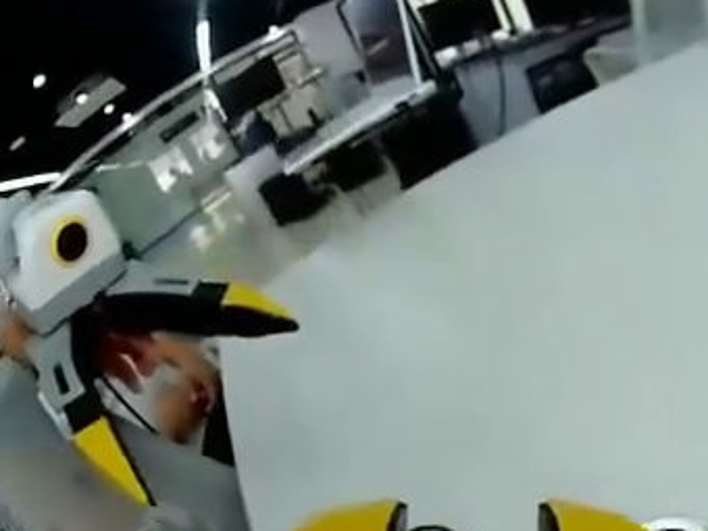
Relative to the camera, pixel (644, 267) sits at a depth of 24 cm.
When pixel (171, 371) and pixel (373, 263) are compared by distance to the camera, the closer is pixel (373, 263).
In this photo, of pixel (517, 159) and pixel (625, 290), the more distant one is pixel (517, 159).
